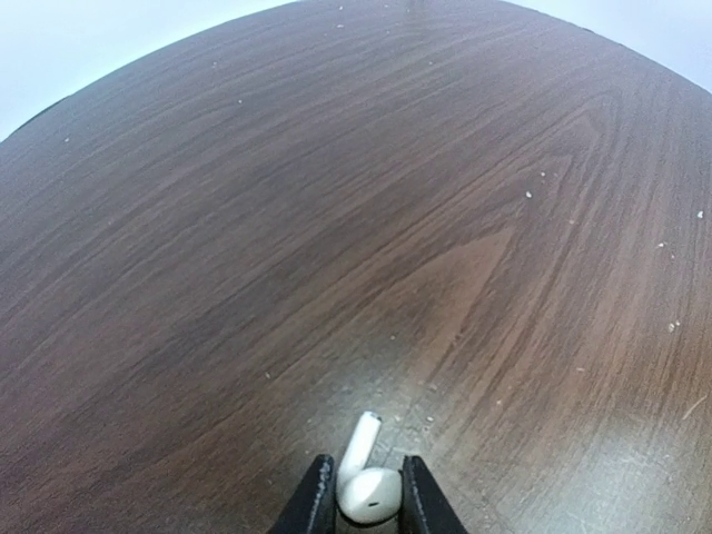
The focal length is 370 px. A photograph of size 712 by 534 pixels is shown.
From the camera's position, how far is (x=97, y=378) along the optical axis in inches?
4.37

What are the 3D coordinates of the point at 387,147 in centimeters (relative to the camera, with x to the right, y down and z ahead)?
(1.1, -6.8, 18.6)

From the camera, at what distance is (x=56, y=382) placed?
10.8 cm

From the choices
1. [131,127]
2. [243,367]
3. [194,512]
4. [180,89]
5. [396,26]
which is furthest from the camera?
[396,26]

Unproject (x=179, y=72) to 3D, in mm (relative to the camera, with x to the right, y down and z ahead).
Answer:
(-167, -184, 273)

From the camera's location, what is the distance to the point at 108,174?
0.185 metres

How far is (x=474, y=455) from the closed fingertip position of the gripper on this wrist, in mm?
31

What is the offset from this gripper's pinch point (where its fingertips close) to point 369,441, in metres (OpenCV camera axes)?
(0.000, -0.006, 0.008)

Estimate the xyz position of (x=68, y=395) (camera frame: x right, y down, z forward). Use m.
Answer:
(-0.112, 0.044, 0.106)

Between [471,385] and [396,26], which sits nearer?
[471,385]

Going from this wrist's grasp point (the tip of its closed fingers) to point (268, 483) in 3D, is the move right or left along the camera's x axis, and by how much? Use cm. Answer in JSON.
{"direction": "left", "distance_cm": 2.9}

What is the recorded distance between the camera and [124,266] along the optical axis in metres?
0.142

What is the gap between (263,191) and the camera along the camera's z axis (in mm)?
167

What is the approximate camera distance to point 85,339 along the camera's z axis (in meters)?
0.120

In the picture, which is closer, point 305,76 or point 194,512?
point 194,512

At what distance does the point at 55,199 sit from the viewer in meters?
0.175

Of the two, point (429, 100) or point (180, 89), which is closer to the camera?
point (429, 100)

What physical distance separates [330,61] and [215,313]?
229 millimetres

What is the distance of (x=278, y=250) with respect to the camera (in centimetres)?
14.5

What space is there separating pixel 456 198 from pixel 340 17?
32.5cm

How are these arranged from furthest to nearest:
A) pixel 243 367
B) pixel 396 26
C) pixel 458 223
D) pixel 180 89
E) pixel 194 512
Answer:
pixel 396 26, pixel 180 89, pixel 458 223, pixel 243 367, pixel 194 512

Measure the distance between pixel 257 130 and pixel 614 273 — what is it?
200 mm

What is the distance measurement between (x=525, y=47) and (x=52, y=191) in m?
0.422

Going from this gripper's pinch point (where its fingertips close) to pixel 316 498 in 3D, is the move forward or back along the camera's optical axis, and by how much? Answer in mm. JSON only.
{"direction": "back", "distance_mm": 23}

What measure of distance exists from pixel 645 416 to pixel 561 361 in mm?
40

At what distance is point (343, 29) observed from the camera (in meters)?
0.318

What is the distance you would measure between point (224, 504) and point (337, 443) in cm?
3.9
